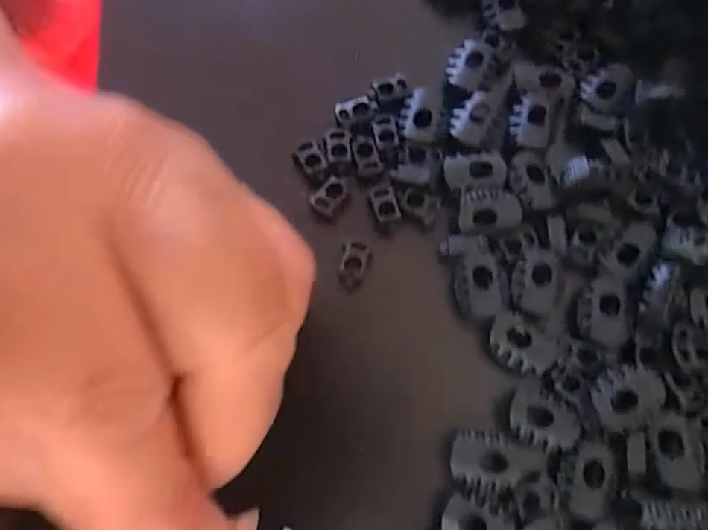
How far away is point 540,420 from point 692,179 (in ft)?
0.318

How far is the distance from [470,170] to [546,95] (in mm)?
41

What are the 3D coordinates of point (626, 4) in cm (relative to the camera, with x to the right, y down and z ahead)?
(9.7, -9.3, 19.2)

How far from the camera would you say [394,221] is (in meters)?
0.184

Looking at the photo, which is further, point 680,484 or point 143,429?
point 680,484

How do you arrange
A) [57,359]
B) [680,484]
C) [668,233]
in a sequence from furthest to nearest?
1. [668,233]
2. [680,484]
3. [57,359]

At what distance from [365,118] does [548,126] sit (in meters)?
0.064

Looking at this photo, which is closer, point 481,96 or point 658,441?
point 658,441

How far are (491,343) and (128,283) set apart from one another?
4.69 inches

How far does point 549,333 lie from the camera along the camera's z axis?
171 millimetres

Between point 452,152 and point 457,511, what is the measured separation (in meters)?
0.116

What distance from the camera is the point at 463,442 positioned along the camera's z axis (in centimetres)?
16.3

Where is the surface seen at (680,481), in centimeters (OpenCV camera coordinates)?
(9.5, 6.3, 15.7)

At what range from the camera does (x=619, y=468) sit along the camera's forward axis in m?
0.161

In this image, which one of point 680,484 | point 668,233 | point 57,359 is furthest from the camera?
point 668,233

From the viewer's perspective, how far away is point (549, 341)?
17.0 centimetres

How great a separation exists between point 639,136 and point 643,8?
46mm

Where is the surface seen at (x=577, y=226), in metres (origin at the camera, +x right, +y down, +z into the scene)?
(0.075, -0.013, 0.181)

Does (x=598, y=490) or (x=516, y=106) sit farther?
(x=516, y=106)

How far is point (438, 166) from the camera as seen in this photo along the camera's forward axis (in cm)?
18.8

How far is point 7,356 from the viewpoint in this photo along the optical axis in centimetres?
7.5

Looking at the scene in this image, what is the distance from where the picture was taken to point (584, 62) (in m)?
0.197

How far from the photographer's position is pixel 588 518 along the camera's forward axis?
0.156 metres
